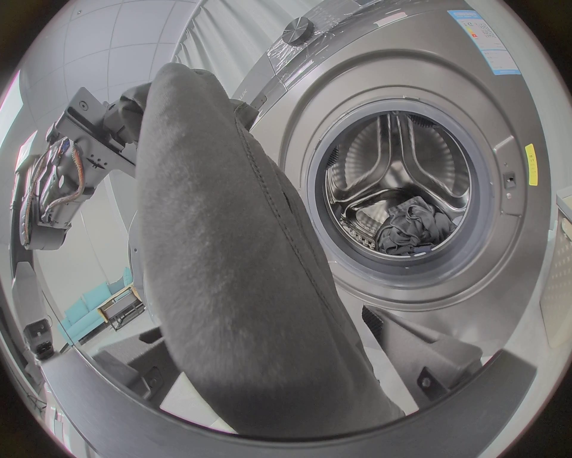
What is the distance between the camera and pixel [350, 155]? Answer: 48.0 cm or so.
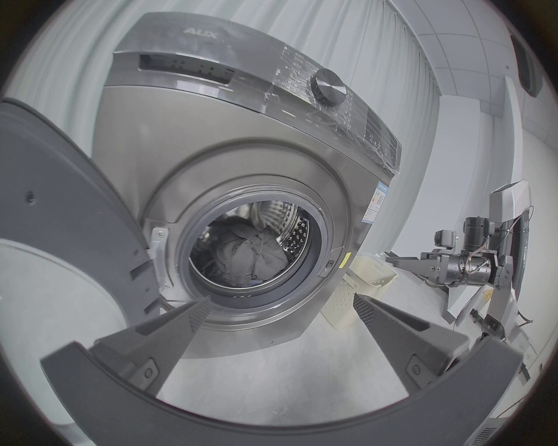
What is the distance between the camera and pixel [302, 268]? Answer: 40.0 cm or so.
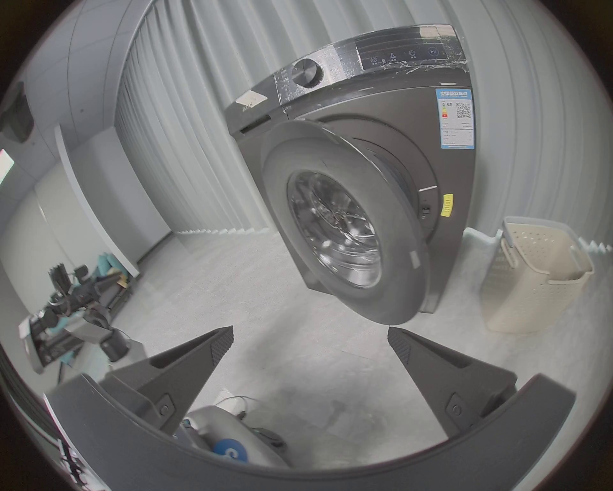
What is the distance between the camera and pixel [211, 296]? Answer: 106.4 cm or so.
